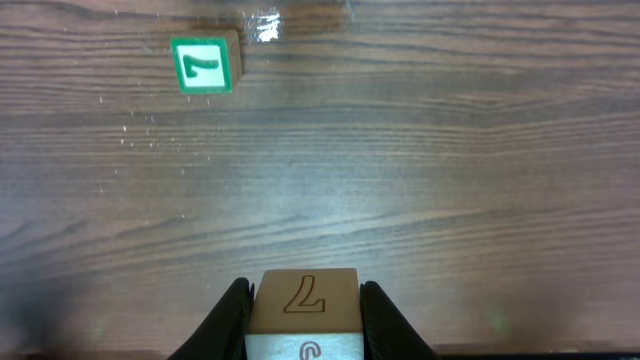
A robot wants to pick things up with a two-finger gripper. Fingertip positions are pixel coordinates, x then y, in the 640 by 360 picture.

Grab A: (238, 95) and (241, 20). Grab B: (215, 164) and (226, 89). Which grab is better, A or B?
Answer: A

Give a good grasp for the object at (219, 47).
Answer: [[170, 57], [257, 56]]

